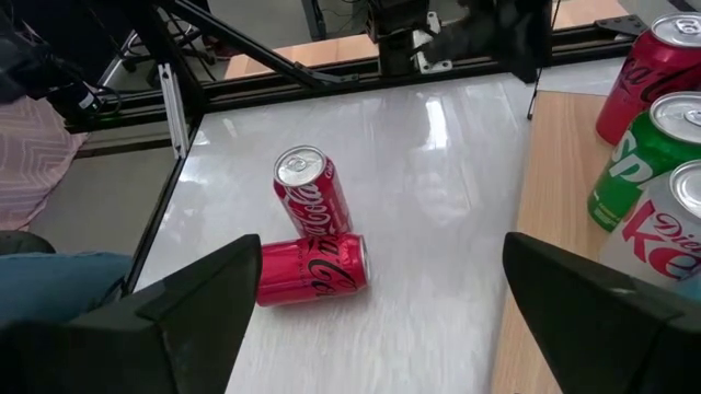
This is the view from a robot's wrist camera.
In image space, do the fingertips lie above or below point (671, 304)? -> above
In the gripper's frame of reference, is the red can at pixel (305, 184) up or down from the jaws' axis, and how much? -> down by 4.9 cm
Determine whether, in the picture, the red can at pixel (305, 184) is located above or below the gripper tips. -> above
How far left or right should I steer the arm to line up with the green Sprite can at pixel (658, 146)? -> right by 21.3 cm
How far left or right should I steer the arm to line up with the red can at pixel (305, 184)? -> left by 5.1 cm
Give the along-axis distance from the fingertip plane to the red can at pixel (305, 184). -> 21.6 cm
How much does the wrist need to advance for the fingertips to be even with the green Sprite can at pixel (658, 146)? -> 15.6 cm
